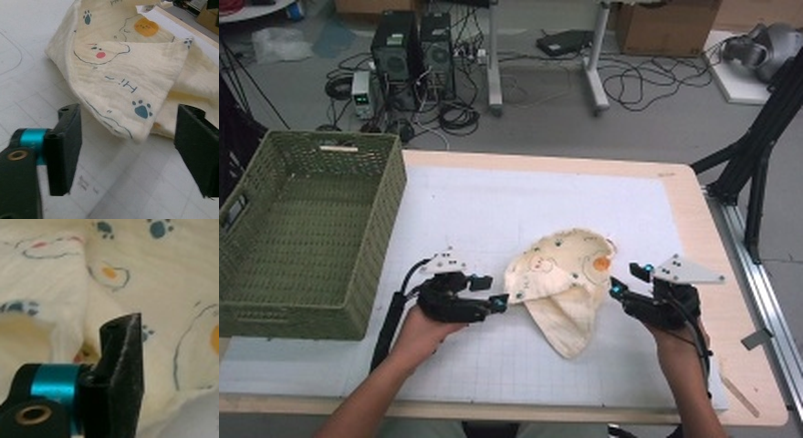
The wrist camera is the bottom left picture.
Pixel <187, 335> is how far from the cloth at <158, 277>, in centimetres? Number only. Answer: 3.9
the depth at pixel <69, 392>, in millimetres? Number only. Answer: 77
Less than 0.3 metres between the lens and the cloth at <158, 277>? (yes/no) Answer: yes
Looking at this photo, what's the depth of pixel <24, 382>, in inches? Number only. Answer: 3.2
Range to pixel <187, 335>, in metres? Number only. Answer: 0.196
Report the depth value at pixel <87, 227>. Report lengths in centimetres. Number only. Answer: 22.6
